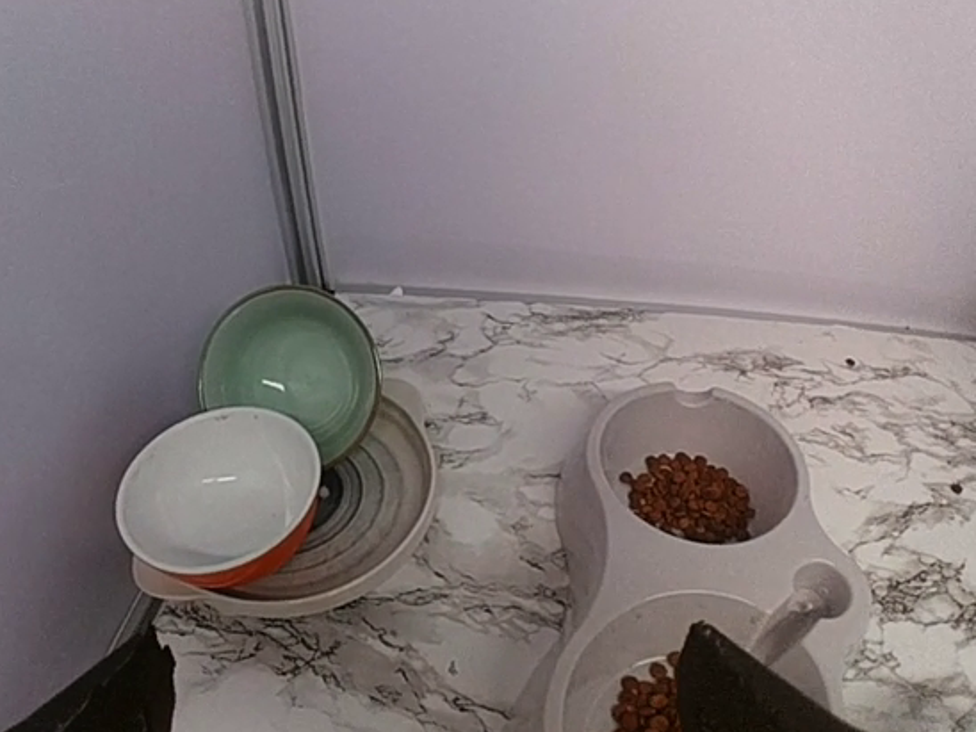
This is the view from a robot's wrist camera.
Q: Can you tell me the distance from the gripper's fingers to the green bowl near (289,351)? No need to be exact. Spell it out.
A: Thirty-one centimetres.
Q: Measure the gap from the fingertips to the orange bowl near (282,553). No need to be exact. Spell it out.
A: Twenty-one centimetres.
